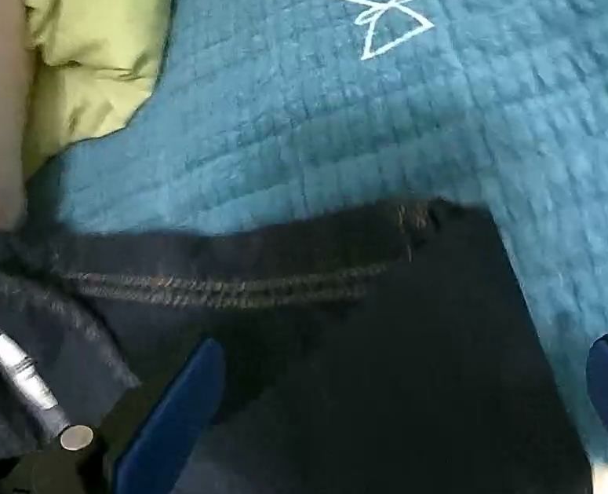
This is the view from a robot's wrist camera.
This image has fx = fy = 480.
Q: depth of the jacket at (362, 404)
(A) 9.0 cm
(B) 13.2 cm
A: B
Q: Nearer to camera: point (451, 11), or point (103, 239)?
(A) point (451, 11)
(B) point (103, 239)
A: A
Q: Work out how far point (540, 193) is from the camera's viewpoint.
(A) 21.1 cm
(B) 11.6 cm
A: B
Q: Need depth of point (402, 398) from the camera.
(A) 30.4 cm
(B) 12.7 cm
(C) 19.7 cm
(D) 8.2 cm
A: B
Q: Which one is closer up, point (347, 127) or point (422, 348)?
(A) point (347, 127)
(B) point (422, 348)
A: B
Q: Determine whether point (536, 232) is located at a distance greater than 7.2 cm from the camera.
(A) Yes
(B) No
A: A
